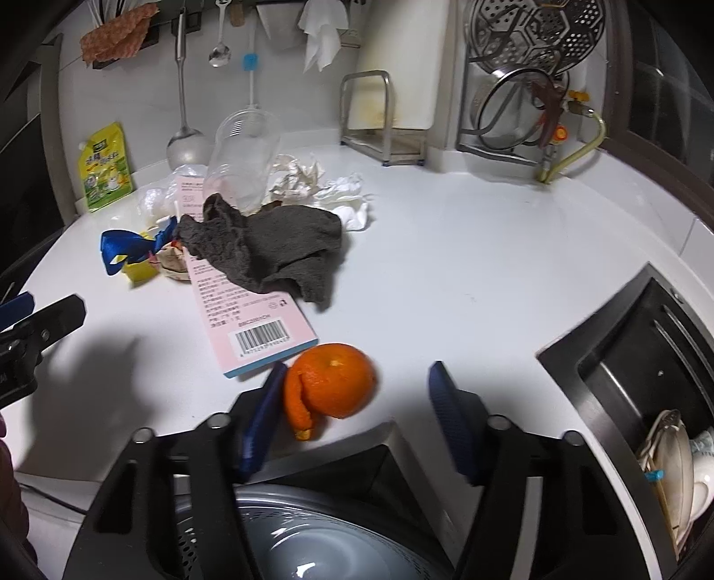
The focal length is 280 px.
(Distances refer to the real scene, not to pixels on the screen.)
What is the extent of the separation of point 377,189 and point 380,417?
285mm

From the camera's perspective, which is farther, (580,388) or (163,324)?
(163,324)

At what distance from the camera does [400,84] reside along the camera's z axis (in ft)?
1.020

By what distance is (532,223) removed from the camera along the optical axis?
0.287 m

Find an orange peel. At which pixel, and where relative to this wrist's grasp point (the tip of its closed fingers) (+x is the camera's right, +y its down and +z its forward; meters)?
[333, 382], offset (-0.011, -0.006, -0.025)

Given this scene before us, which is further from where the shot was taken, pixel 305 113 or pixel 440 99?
pixel 305 113

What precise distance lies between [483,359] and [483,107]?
36.6 centimetres

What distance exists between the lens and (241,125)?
0.182 m

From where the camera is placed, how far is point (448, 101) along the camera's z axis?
0.333 meters

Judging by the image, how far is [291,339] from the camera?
14.1 centimetres

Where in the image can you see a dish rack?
[527, 80]

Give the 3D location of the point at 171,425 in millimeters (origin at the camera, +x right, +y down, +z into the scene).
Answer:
(-91, 59, 102)

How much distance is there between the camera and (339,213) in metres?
0.236

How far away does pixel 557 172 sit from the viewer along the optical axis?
0.437 m

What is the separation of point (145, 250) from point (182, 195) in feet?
0.182

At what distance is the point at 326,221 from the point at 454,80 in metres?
0.359

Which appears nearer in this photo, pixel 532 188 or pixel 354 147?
pixel 532 188

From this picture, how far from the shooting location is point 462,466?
6.7 centimetres

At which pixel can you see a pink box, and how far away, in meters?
(250, 308), 0.147 meters

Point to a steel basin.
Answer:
[313, 536]

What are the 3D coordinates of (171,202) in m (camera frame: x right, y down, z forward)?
(-0.174, -0.095, 0.199)

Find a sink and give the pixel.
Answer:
(647, 402)
